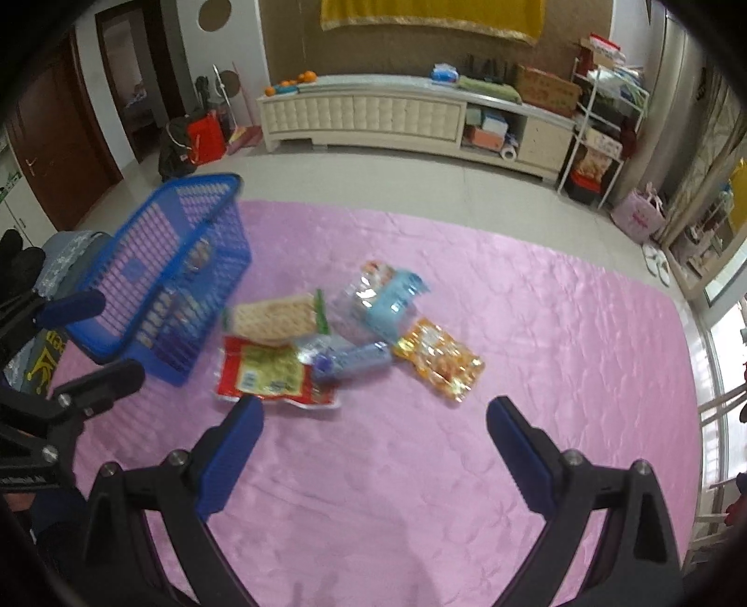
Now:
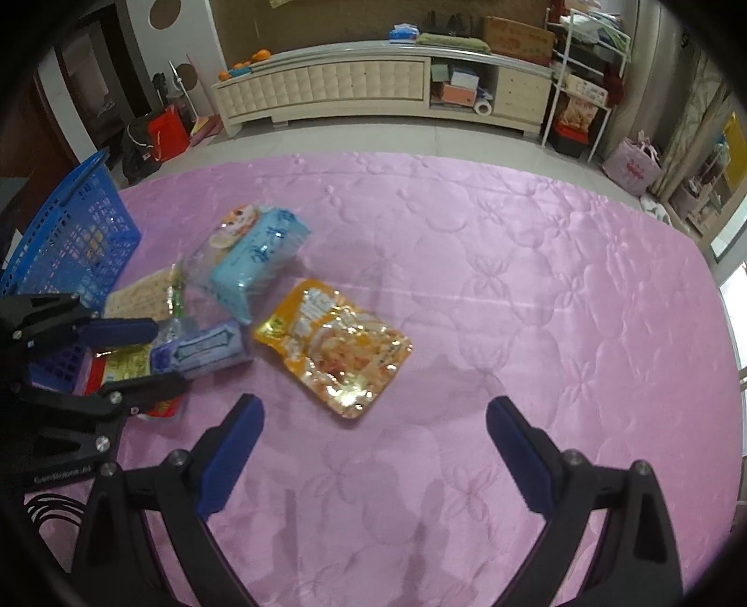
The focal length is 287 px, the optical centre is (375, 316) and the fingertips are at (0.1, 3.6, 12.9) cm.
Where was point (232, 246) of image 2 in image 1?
[378, 292]
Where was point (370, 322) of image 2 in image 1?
[462, 349]
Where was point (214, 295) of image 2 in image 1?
[367, 324]
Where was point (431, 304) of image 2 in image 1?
[493, 341]
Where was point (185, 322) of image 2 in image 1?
[332, 338]
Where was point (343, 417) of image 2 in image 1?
[450, 402]
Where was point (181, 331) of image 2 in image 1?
[330, 344]
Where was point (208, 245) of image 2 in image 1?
[355, 286]
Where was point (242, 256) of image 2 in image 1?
[391, 301]
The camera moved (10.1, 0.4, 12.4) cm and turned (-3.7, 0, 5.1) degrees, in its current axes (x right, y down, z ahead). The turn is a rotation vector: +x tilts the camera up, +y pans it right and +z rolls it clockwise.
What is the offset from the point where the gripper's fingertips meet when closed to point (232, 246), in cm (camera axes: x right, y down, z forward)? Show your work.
Same point in image 1: (378, 292)
Lens distortion: too large to triangulate
Depth ≈ 18.1 cm
Right of the camera ≈ -10.2 cm
Down from the camera ≈ -5.0 cm
From the fingertips = (right, down, depth) - fingertips = (-10.2, -5.0, 18.1) - (0.1, 3.6, 12.9) = (-10.3, -8.6, 5.2) cm
Between the fingers? no
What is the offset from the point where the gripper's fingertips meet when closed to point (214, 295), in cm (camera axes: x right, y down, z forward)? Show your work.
Same point in image 1: (367, 324)
Lens distortion: too large to triangulate
Depth ≈ 17.3 cm
Right of the camera ≈ -11.0 cm
Down from the camera ≈ -1.5 cm
From the fingertips = (right, down, depth) - fingertips = (-11.0, -1.5, 17.3) - (0.1, 3.6, 12.9) = (-11.1, -5.1, 4.4) cm
Between the fingers? no
